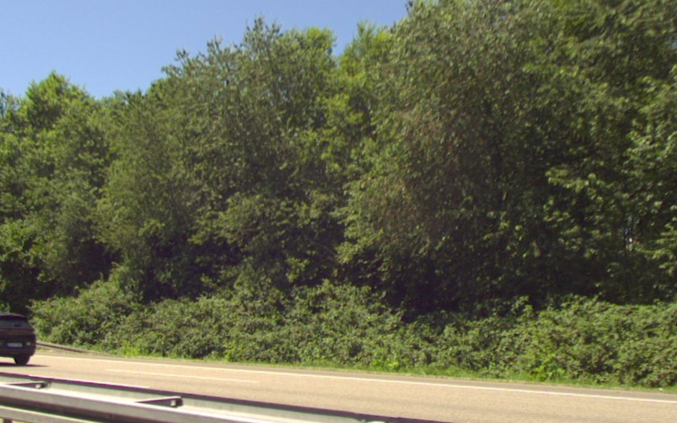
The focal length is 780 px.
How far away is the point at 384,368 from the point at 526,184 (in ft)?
28.9

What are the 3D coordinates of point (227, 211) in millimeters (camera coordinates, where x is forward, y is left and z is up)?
(39998, 5705, 34)

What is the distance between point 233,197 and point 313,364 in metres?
13.2

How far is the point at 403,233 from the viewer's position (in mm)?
31703

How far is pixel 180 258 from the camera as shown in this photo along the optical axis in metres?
41.8

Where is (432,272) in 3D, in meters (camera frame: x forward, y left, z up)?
(34.89, -4.03, -2.60)

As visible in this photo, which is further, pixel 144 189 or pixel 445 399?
pixel 144 189

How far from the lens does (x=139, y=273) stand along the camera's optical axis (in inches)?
1648

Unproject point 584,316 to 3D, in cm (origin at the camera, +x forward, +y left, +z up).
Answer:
(2755, -830, -350)

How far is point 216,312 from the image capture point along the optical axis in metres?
37.7

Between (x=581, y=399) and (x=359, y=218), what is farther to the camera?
(x=359, y=218)

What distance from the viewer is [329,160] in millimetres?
37732

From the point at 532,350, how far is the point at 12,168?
4005cm

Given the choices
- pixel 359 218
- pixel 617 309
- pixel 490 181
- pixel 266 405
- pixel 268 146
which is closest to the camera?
pixel 266 405

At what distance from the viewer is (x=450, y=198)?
34.0 metres

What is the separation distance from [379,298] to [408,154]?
691 cm

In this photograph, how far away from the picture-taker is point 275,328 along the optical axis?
114 ft

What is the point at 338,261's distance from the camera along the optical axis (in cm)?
3615

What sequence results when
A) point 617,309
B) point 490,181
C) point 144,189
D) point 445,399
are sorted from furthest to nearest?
point 144,189 > point 490,181 > point 617,309 > point 445,399

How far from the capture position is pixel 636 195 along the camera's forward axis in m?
29.0

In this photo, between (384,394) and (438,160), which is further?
(438,160)

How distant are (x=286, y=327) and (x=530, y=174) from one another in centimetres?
1238

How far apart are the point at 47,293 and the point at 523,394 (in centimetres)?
3666
